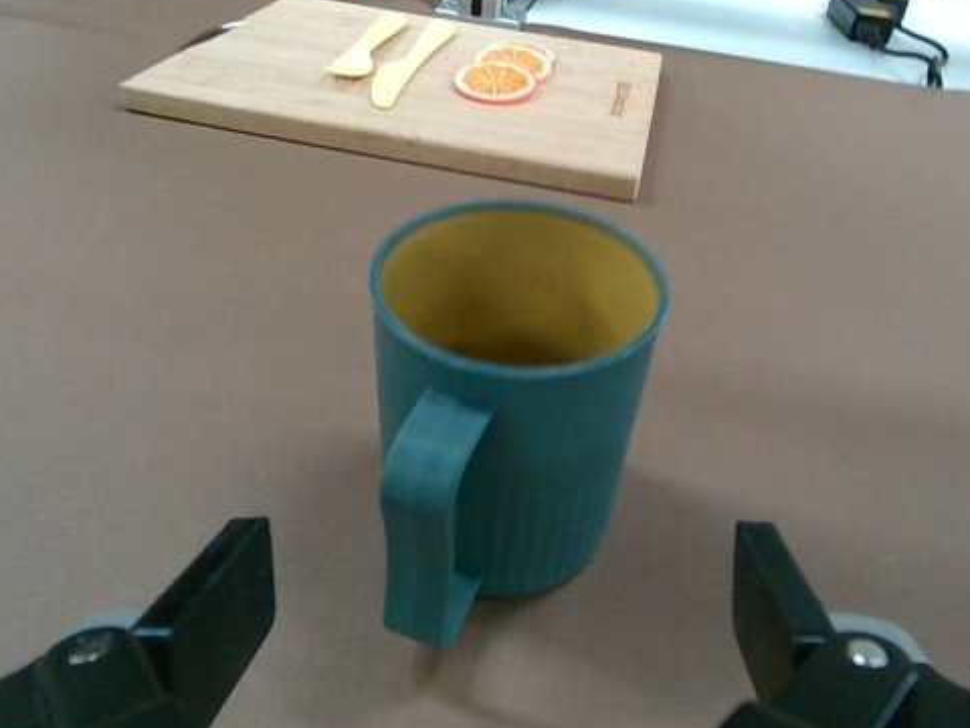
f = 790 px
Work out how far the cup is from the camera's viewpoint.
(A) 554 millimetres (B) 255 millimetres

B

The cup — real length?
(A) 189 millimetres (B) 117 millimetres

B

Planning a pinch grasp on the cup: how wide is it?
(A) 69 millimetres (B) 148 millimetres (C) 15 millimetres (D) 33 millimetres

A

